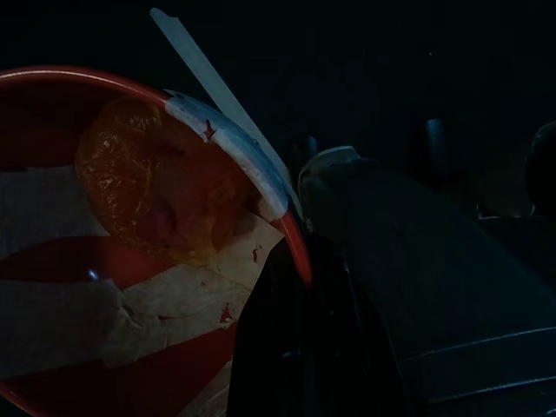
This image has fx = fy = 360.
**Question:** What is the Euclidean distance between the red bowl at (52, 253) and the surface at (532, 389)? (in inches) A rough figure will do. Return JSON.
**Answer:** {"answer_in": 6}

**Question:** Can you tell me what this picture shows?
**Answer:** A dimly lit view of a round red-orange container with pale strips and a crinkly, translucent orange item inside, next to dark gripper-like parts.

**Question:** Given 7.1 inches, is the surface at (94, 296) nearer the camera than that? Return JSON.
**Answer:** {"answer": true}

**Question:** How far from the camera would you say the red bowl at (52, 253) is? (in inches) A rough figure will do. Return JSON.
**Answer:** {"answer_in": 5}

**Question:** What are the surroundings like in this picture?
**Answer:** It is a very dark setting, with a nearly black background where little can be made out.

